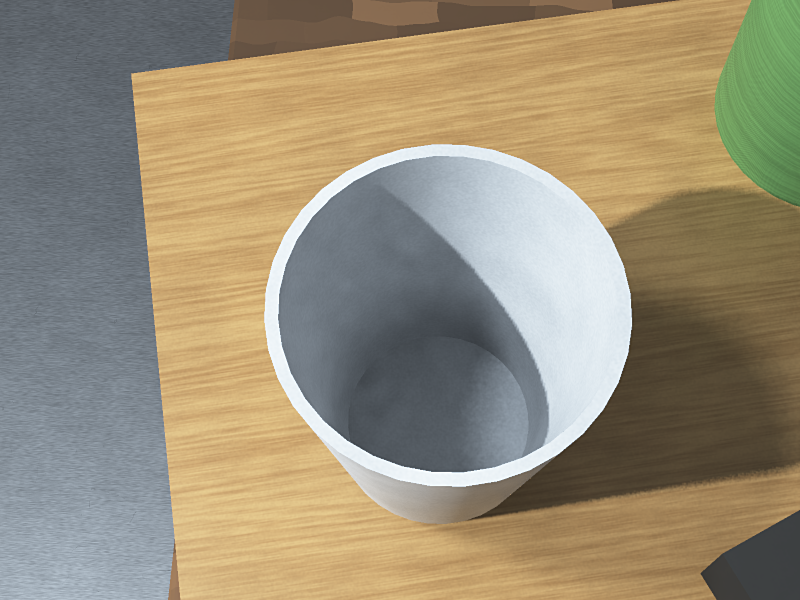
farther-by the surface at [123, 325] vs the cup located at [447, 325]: 33.0 inches
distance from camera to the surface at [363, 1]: 17.1 inches
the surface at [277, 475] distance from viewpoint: 14.8 inches
